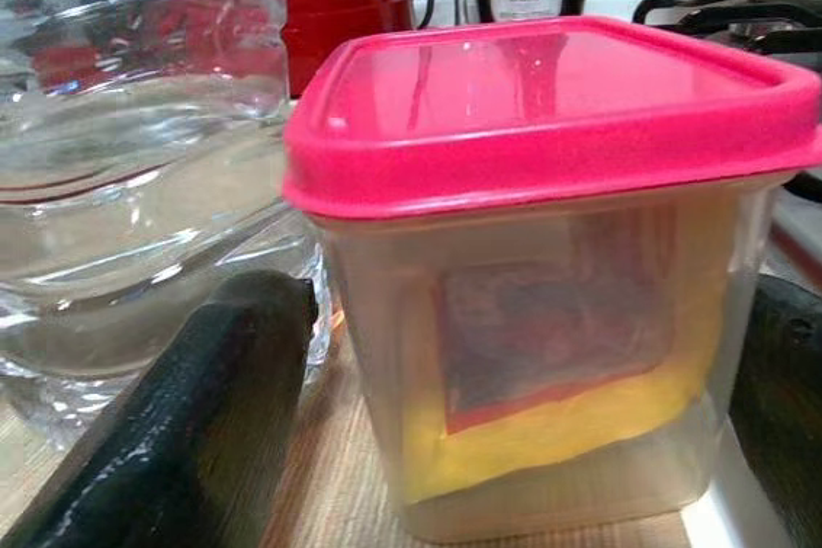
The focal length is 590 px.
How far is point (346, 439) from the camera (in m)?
0.11
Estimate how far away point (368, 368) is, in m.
0.07
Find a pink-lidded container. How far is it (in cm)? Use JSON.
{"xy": [538, 198], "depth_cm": 6.0}
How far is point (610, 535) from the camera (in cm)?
9.2
